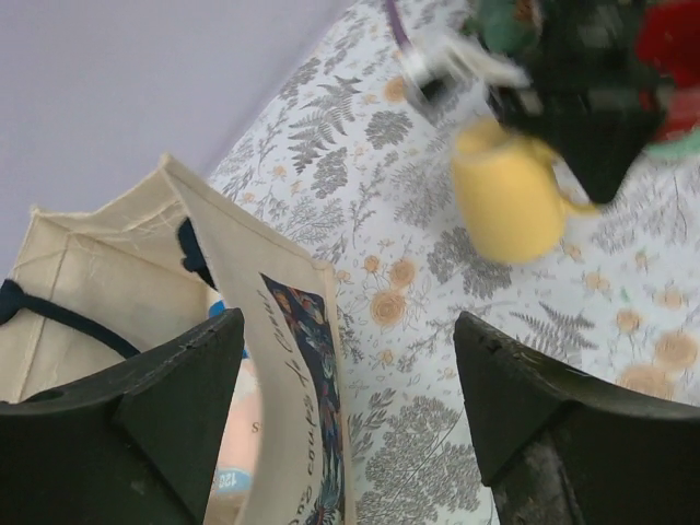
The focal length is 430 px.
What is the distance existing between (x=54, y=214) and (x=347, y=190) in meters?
0.312

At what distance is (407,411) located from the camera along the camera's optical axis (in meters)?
0.418

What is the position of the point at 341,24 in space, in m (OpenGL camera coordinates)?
(-0.015, 0.363, -0.635)

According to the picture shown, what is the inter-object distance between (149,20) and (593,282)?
55.0 cm

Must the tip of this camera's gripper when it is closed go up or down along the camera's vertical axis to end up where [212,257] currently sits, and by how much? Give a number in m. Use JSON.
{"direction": "up", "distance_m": 0.025}

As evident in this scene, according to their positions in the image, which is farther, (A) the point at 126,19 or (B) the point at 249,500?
(A) the point at 126,19

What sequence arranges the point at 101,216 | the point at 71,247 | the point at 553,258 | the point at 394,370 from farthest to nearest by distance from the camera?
the point at 394,370, the point at 553,258, the point at 71,247, the point at 101,216

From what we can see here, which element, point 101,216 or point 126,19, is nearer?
point 101,216

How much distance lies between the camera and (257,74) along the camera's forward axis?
61.8cm

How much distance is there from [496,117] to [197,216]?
0.699 ft

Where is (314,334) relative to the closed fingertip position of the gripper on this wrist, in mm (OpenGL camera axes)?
(-33, -44, -249)

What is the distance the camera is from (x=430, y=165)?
0.494 metres

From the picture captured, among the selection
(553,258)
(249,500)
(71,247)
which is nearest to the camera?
(249,500)

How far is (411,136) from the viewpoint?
51.8 cm

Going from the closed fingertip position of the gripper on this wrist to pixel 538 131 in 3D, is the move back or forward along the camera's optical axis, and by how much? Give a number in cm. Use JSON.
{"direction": "forward", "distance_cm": 13.0}

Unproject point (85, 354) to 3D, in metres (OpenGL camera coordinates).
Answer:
(-0.218, -0.072, -0.346)

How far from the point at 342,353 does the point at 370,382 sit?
0.146ft

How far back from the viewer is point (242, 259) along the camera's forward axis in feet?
1.051

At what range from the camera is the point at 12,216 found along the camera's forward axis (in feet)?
1.657

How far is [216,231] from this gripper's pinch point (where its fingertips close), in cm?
17.9

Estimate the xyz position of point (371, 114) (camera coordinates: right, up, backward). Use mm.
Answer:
(26, 199, -556)

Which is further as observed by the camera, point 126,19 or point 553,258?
point 126,19

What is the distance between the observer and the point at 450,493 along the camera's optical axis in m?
0.379

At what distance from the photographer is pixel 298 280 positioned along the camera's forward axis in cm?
42.2

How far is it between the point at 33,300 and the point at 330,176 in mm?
348

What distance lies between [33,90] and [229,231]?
318 millimetres

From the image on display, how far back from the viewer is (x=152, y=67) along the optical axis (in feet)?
1.692
